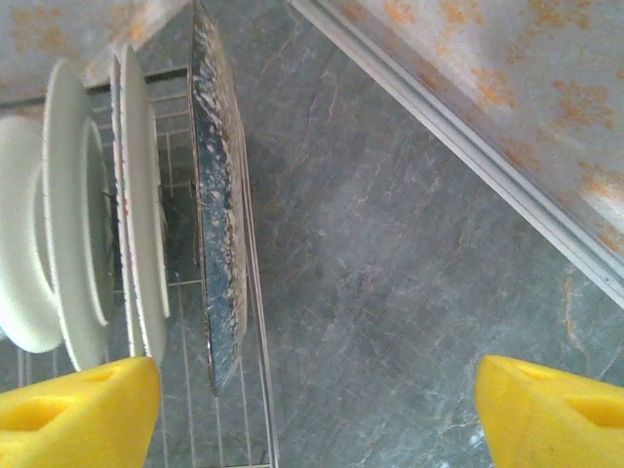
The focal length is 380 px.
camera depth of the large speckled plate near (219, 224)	6.7 in
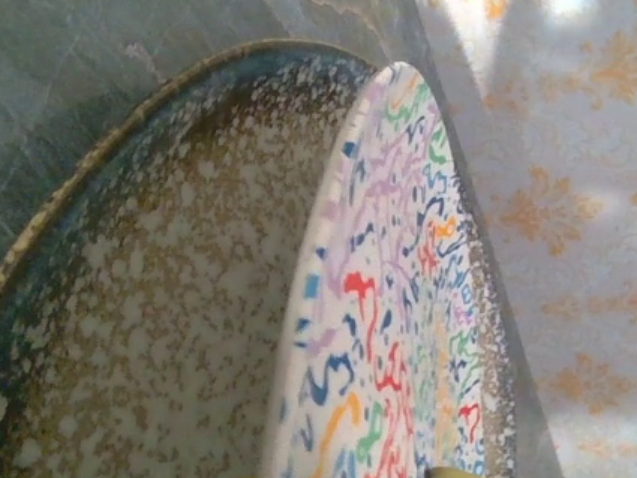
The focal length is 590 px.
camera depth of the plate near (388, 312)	4.6 in
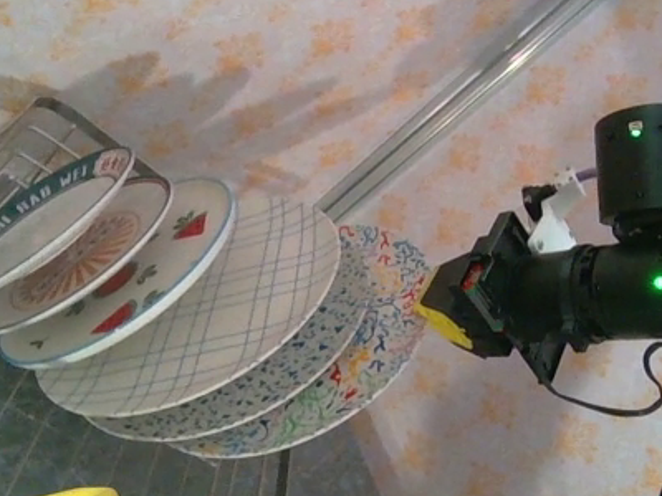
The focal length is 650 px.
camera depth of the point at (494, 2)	27.7 in
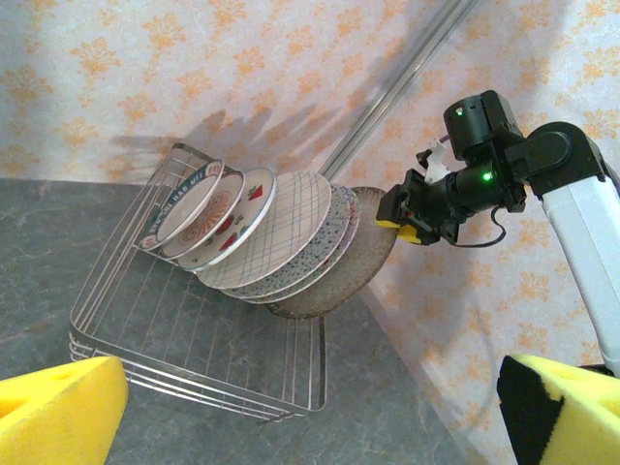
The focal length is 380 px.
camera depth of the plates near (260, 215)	20.4 in
